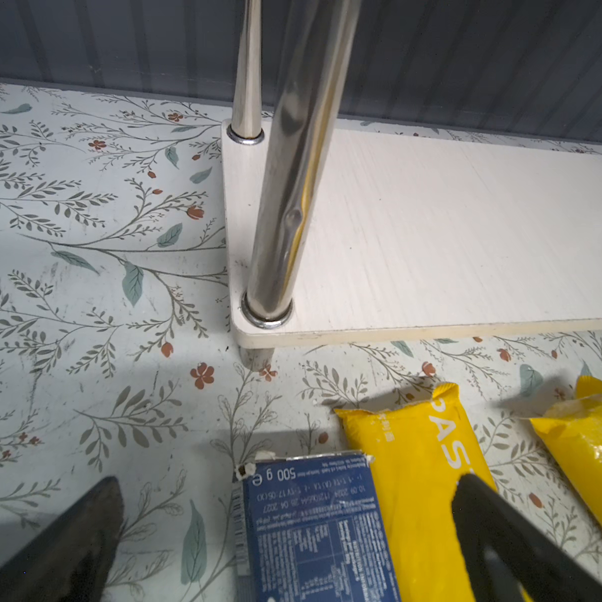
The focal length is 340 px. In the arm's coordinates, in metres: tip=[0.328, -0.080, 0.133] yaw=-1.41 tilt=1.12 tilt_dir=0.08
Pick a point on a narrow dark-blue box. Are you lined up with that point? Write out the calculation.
Narrow dark-blue box: at (316, 527)
Where the gripper would land, going straight down: (257, 525)
Offset right in the image ≈ 0.029 m
Offset up in the image ≈ 0.000 m
Image right, in the arm's axes = (cos(yaw), sin(yaw)) = (cos(-1.41), sin(-1.41)) = (0.160, -0.987)
Image up, in the arm's axes = (-sin(yaw), cos(yaw)) = (0.987, 0.160)
Move = offset right * image right + offset up * image up = 0.029 * (0.160, -0.987) + 0.000 * (0.987, 0.160) = (0.005, -0.029) m
New position = tip + move = (0.328, -0.080) + (0.005, -0.029) = (0.333, -0.109) m
Length of the move = sqrt(0.005^2 + (-0.029)^2) = 0.029 m
Lined up (within 0.02 m)? 0.029 >= 0.02, so no
